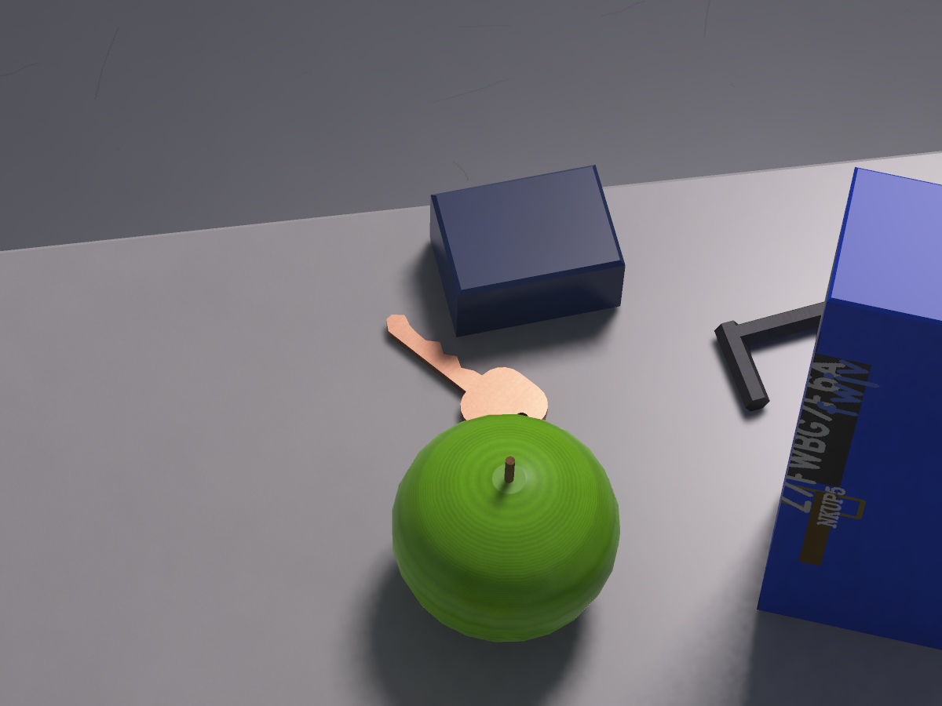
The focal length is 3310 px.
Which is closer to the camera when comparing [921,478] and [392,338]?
[921,478]

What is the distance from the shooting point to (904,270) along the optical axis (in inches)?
30.12

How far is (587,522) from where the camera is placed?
864 millimetres

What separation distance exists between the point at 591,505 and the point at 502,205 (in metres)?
0.11

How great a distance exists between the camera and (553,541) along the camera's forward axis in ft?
2.81

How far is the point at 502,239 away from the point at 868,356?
18.0cm

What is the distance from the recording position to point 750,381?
93.4cm

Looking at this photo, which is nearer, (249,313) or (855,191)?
(855,191)

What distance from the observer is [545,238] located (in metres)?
0.93

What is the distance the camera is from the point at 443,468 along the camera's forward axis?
0.87m

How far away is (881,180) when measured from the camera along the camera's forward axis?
2.550ft

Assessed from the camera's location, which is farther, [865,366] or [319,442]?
[319,442]

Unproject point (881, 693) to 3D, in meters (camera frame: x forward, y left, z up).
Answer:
(0.895, -0.111, -0.092)

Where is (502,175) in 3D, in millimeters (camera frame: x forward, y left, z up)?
(1790, -17, 96)

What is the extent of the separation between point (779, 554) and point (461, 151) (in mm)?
941

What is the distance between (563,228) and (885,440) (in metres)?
0.16

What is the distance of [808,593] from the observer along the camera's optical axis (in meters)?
0.89

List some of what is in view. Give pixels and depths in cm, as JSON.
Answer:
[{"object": "key", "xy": [474, 386], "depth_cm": 93.5}]
